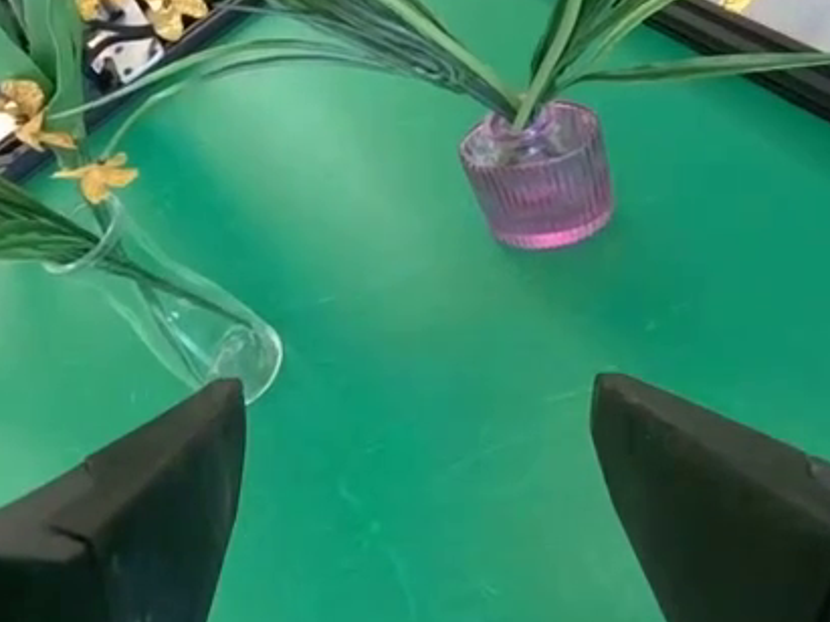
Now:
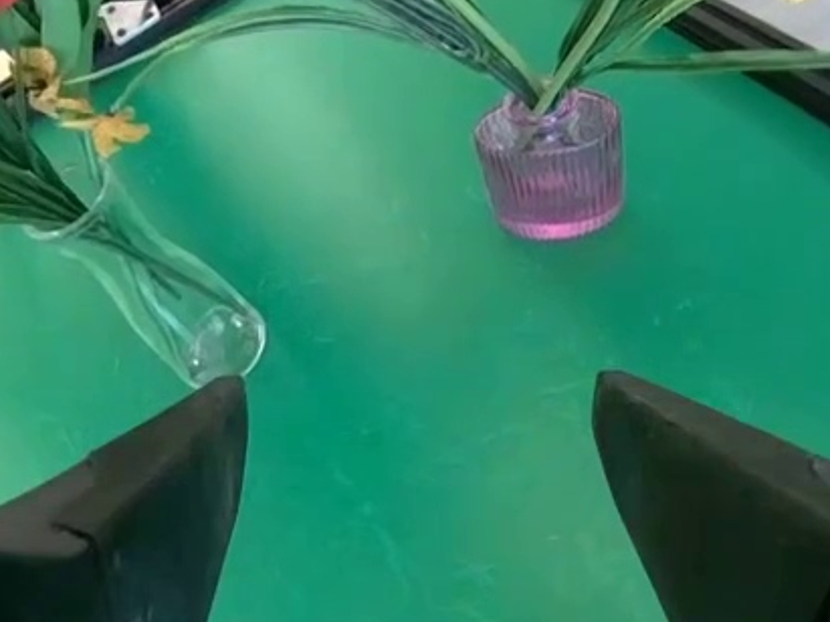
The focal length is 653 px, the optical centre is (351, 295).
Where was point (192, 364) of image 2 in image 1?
hidden
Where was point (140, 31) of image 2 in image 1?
[144, 69]
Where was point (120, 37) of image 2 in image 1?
[126, 76]
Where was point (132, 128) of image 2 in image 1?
[122, 173]
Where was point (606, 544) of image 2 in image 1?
[609, 551]
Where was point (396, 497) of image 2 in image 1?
[403, 512]
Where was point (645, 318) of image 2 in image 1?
[641, 322]
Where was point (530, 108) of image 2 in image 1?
[510, 122]
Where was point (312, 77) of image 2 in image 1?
[312, 102]
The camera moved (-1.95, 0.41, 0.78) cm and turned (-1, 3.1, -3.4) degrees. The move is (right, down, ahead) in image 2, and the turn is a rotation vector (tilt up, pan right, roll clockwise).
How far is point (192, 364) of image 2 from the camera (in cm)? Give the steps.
Match in image 1: hidden, so can't triangulate
Depth ~ 38.8 cm
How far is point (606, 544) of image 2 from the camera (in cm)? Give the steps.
Match in image 1: (609, 551)
Lens distortion: small
With the camera's turn undone = (609, 551) rotated by (1, -3.1, 3.4) degrees = (553, 547)
Shift in x = 553 - 606 = -53 px
Pixels from centre = 553 - 351 = 202 px
Depth = (focal length * move right - pixels from centre * move ahead) / shift = (653 * (-1.95) - 202 * 0.78) / (-53) = (-1273.35 - 157.56) / (-53) = -1430.91 / (-53) = 27.0 cm
